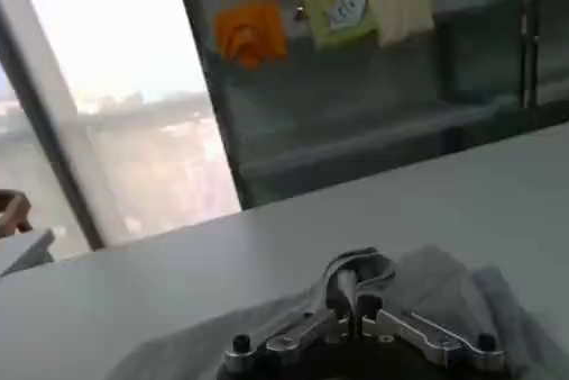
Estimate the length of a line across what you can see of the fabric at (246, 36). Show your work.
Physical span ≈ 18.4 cm
Edge pixels: (216, 43), (282, 29)
Span in the image = sqrt((282 - 216)^2 + (43 - 29)^2) = 67 px
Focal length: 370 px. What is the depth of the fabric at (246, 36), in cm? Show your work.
Depth = focal length * physical span / span in the image = 370 * 18.4 / 67 = 101.6 cm
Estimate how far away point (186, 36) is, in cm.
146.9
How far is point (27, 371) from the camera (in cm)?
33.4
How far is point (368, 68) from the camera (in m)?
1.50
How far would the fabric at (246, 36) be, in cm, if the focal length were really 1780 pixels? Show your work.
Depth = focal length * physical span / span in the image = 1780 * 18.4 / 67 = 488.8 cm
